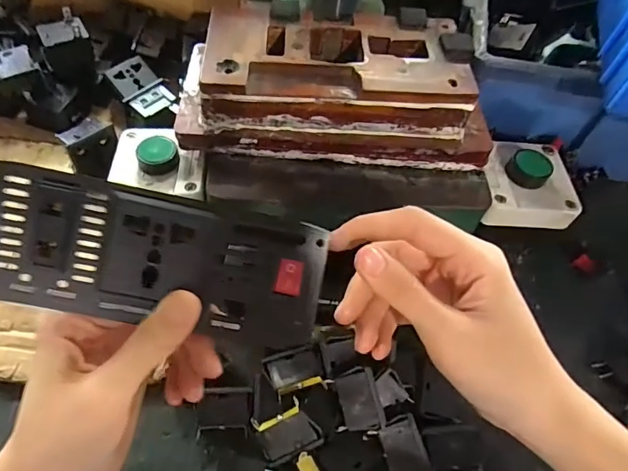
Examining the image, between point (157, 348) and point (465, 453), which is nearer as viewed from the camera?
point (157, 348)

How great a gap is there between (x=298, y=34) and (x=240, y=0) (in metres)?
0.16

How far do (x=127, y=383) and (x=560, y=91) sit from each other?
0.36 meters

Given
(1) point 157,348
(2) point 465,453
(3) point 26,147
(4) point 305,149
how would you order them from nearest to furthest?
(1) point 157,348, (2) point 465,453, (4) point 305,149, (3) point 26,147

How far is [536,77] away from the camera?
368mm

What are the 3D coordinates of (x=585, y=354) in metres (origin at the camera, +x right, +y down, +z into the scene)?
(0.188, 0.082, 0.348)

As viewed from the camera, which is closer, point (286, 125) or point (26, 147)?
point (286, 125)

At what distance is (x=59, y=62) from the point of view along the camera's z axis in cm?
39.4

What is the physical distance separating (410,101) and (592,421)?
0.655 feet

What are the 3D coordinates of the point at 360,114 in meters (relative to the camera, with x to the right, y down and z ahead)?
(0.030, -0.080, 0.315)

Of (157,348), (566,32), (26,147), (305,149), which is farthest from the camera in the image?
(566,32)

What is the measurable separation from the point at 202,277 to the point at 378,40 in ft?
0.74

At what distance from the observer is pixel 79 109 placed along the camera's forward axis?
0.41m

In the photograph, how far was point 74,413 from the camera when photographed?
0.565 ft

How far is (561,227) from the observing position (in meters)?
0.35

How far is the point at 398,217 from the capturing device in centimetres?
22.2

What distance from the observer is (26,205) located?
0.591 ft

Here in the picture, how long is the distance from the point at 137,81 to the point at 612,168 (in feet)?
1.40

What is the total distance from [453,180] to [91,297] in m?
0.25

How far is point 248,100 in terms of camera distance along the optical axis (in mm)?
301

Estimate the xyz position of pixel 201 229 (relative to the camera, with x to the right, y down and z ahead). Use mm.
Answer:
(-46, -2, 192)

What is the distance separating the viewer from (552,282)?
0.38 metres

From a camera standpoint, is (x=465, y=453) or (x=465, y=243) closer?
(x=465, y=243)
